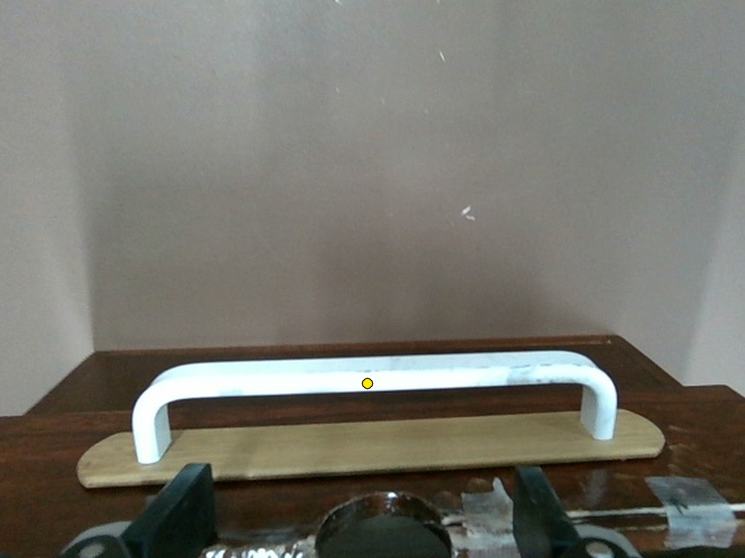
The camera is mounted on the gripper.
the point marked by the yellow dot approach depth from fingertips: 1.4cm.
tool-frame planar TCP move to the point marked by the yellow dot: 0.0cm to the right / 3.3cm up.
